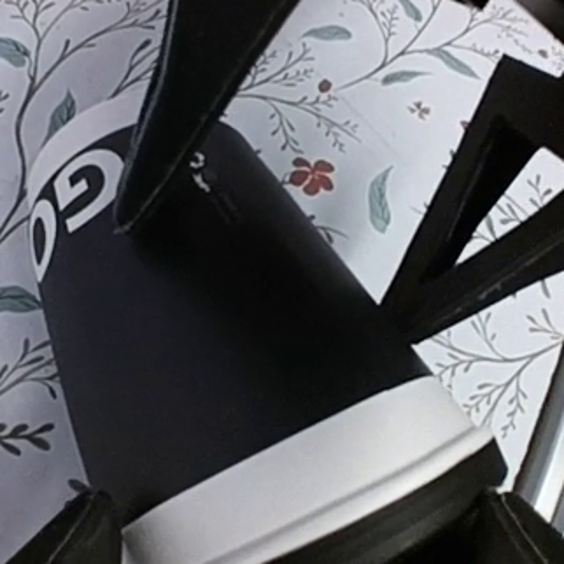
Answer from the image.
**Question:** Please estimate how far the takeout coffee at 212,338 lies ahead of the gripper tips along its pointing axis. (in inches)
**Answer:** About 0.8 in.

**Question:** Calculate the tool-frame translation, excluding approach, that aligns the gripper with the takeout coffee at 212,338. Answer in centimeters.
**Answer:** The in-plane displacement from the gripper axis to the takeout coffee at 212,338 amounts to 1.5 cm to the left and 2.6 cm up.

